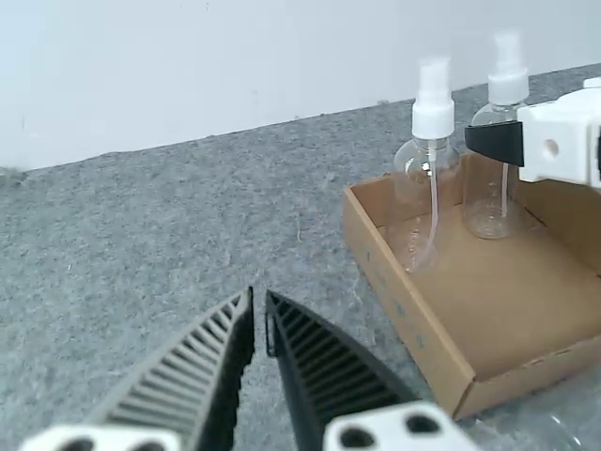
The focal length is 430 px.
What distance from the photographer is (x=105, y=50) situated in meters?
0.354

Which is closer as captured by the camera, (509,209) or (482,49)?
(509,209)

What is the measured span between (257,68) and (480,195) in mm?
216

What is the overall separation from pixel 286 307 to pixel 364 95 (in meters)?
0.330

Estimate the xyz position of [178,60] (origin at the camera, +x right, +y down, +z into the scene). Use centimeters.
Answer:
(-9.6, -13.8, 36.6)

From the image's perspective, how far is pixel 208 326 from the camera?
10.6cm

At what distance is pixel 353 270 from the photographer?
282 mm

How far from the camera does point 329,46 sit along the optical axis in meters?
0.382

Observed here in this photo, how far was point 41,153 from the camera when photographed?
373 mm

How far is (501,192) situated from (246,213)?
0.176 meters

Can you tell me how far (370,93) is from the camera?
1.339ft

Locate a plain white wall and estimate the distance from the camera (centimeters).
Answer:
[188,55], 36.6 centimeters

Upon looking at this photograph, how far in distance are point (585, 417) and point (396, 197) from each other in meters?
0.152

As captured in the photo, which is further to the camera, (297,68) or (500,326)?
(297,68)

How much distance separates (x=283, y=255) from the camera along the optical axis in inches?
11.36

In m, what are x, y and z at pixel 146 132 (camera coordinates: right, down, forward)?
(-0.131, -0.080, 0.383)

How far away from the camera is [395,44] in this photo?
39.3 cm
